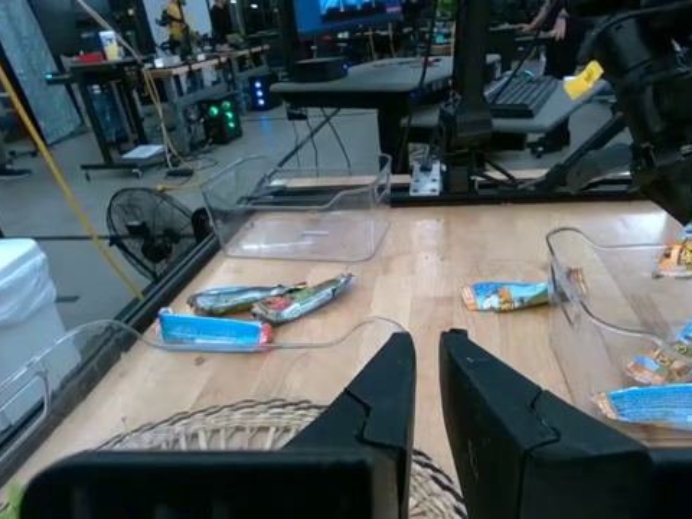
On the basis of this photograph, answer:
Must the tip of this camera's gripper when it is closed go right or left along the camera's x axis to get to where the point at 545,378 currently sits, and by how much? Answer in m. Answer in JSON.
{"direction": "right", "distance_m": 0.165}

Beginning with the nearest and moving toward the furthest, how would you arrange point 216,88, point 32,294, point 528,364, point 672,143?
point 672,143, point 528,364, point 32,294, point 216,88

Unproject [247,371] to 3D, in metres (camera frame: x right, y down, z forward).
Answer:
(-0.097, 0.111, 0.469)

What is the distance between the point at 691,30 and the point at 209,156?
4.13 metres

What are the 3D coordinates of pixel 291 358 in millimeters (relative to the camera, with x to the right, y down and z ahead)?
(-54, 101, 480)

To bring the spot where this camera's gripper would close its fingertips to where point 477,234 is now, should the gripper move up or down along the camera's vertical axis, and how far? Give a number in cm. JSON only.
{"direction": "up", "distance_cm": 5.7}

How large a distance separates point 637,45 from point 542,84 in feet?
3.14

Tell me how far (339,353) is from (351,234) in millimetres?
246

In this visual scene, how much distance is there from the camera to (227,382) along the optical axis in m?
0.46

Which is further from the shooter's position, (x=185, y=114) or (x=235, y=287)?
(x=185, y=114)

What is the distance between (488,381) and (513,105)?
107.7cm

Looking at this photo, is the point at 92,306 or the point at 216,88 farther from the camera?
the point at 216,88

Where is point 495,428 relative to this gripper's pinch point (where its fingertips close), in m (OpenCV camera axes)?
(0.004, 0.005, -0.042)

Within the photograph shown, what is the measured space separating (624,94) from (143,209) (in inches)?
74.68

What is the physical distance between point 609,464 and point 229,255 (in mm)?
693

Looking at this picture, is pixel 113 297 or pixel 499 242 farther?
pixel 113 297

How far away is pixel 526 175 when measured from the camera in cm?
83.9

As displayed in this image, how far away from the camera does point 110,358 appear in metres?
0.50

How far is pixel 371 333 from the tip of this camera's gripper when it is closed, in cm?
39.7

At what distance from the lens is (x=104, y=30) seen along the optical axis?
3.64 m

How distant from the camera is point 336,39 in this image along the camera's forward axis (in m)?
1.37

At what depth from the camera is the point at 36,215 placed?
11.503 feet

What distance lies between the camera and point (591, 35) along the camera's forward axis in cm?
39.0

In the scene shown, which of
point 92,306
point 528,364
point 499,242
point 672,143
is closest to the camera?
point 672,143

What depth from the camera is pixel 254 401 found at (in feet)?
1.41

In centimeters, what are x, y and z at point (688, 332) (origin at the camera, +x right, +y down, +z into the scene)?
(30.9, 6.6, 39.7)

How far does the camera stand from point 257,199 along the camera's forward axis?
0.86 meters
